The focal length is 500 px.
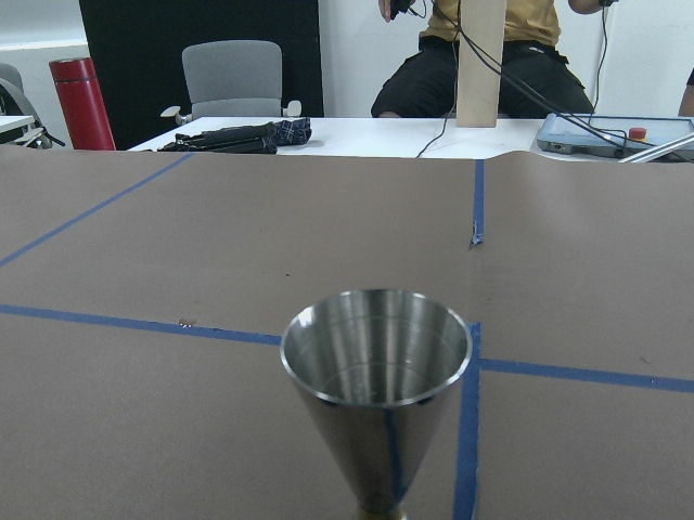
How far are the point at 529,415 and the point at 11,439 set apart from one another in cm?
26.8

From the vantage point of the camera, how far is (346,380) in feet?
0.491

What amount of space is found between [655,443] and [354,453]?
182 mm

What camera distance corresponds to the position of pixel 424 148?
1.047 meters

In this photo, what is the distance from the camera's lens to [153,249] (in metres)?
0.454

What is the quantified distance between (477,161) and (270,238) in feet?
0.998

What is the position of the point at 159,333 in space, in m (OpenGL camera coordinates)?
(-0.126, -0.047, -0.339)

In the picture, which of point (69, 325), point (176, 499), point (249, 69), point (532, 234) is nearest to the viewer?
point (176, 499)

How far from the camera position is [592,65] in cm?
221.6

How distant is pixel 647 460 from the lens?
0.229m

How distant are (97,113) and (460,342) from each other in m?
0.853

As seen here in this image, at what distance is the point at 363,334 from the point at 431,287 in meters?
0.229

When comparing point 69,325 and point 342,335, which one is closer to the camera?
point 342,335

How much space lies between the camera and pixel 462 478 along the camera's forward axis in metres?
0.226

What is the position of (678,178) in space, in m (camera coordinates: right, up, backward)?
(0.358, 0.092, -0.545)

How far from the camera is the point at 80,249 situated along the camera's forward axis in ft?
1.513

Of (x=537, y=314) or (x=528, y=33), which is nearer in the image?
(x=537, y=314)

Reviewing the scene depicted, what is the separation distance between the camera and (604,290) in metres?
0.357

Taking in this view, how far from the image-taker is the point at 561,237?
1.427ft

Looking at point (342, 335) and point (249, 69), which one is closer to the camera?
point (342, 335)

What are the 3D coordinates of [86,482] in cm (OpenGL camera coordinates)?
(-12.2, -10.3, -23.4)

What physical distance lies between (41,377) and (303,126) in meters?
0.895

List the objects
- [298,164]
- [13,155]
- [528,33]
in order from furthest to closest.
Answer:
[528,33]
[13,155]
[298,164]
